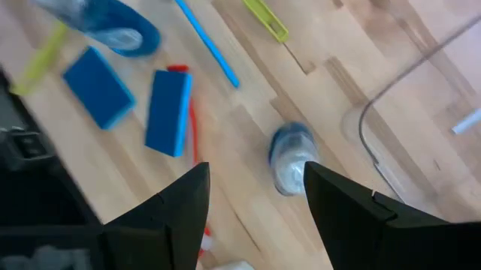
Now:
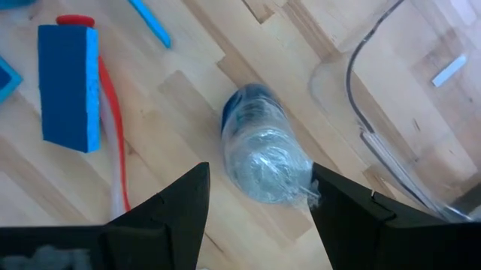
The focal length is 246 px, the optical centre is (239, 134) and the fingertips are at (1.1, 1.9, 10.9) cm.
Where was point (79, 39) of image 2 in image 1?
[179, 81]
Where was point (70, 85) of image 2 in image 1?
[170, 111]
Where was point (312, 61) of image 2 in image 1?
[345, 105]
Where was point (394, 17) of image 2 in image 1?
[416, 74]
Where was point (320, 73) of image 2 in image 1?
[351, 115]
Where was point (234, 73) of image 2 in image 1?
[282, 110]
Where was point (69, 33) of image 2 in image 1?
[174, 77]
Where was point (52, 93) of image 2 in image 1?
[157, 115]
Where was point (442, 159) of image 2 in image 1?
[462, 198]
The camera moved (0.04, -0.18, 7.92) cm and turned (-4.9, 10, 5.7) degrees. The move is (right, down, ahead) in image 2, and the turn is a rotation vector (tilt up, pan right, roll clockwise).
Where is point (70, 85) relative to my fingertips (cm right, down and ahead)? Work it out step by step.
Same point in image 1: (170, 111)
Lens distortion: small
Corrected for the turn = (170, 111) rotated by (4.9, -10, -5.7) degrees = (116, 97)
Parallax in x = 116 − 70 = 46 px
Pixels from centre = 116 − 239 = -123 px
Depth = (focal length × move right − pixels from centre × move ahead) / parallax = (246 × 0.04 − (-123) × 7.92) / 46 = (9.84 − (-974.16)) / 46 = 984 / 46 = 21.4 cm
Right of the camera ≈ -14.9 cm
Down from the camera ≈ -4.3 cm
From the fingertips = (right, down, depth) − fingertips = (-14.9, -4.3, 21.4) − (1.1, 1.9, 10.9) = (-16.0, -6.2, 10.5) cm
Between the fingers? no
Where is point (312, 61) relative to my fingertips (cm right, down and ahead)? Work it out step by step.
Same point in image 1: (345, 105)
Lens distortion: small
Corrected for the turn = (345, 105) rotated by (4.9, -10, -5.7) degrees = (294, 78)
Parallax in x = 294 − 312 = -18 px
Pixels from centre = 294 − 239 = 55 px
Depth = (focal length × move right − pixels from centre × move ahead) / parallax = (246 × 0.04 − 55 × 7.92) / (-18) = (9.84 − 435.6) / (-18) = -425.76 / (-18) = 23.7 cm
Right of the camera = (x − centre x) × depth / focal length = (312 − 239) × 23.7 / 246 = 7.0 cm
Down from the camera = (y − centre y) × depth / focal length = (61 − 134) × 23.7 / 246 = -7.0 cm
From the fingertips = (right, down, depth) − fingertips = (7.0, -7.0, 23.7) − (1.1, 1.9, 10.9) = (5.9, -8.9, 12.8) cm
Between the fingers? no
